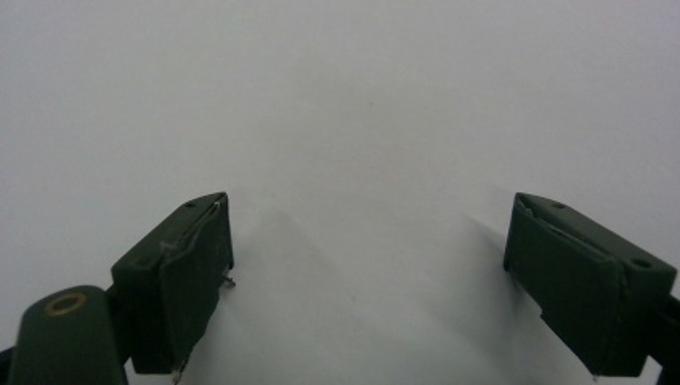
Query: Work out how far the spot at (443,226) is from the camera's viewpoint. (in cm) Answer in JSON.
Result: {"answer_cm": 11.3}
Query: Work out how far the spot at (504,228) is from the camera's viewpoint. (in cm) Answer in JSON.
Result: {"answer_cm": 11.3}
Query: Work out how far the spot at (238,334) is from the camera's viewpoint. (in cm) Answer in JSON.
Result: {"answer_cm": 9.6}
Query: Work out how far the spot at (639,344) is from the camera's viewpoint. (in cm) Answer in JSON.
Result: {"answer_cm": 6.1}
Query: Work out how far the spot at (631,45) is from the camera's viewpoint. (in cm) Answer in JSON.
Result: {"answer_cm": 15.9}
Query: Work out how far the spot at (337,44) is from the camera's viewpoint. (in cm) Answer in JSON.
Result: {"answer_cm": 15.3}
